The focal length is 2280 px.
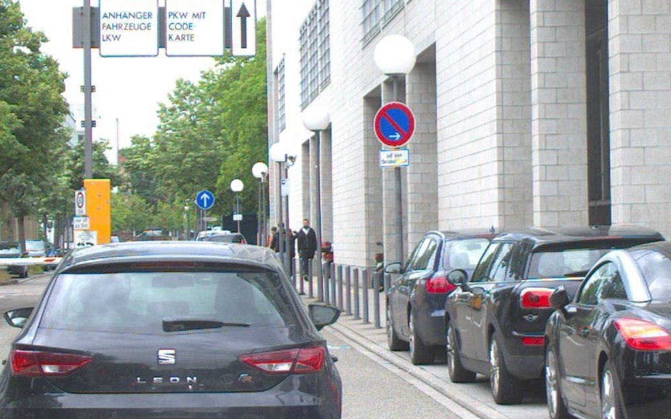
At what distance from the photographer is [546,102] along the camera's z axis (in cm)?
3378

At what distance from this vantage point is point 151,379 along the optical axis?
10511 millimetres

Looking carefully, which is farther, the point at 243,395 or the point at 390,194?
the point at 390,194

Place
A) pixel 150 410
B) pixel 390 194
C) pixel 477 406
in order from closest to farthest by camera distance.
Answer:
pixel 150 410, pixel 477 406, pixel 390 194

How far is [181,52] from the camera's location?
39.4 meters

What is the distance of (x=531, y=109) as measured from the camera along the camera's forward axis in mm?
33783

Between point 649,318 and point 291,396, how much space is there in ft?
13.1

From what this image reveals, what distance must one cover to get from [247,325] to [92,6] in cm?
2945

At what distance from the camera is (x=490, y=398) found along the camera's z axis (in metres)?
19.9

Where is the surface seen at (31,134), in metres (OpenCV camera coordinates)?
(-10.31, -2.55, 77.08)

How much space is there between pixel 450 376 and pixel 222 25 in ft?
57.8

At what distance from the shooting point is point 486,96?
37189mm

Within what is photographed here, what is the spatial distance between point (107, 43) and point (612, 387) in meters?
25.3

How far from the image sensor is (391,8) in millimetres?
55290

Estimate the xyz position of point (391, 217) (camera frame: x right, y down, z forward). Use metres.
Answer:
(1.41, 0.19, 56.86)

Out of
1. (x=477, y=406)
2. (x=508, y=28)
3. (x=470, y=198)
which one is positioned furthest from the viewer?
(x=470, y=198)

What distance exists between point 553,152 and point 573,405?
55.8 feet

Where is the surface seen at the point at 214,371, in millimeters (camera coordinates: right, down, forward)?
(-563, 748, 10561)

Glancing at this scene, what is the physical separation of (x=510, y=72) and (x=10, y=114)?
1785 inches

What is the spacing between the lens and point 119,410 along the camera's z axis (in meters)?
10.5

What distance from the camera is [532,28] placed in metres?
33.8

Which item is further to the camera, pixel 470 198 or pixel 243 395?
pixel 470 198

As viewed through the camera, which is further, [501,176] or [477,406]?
[501,176]
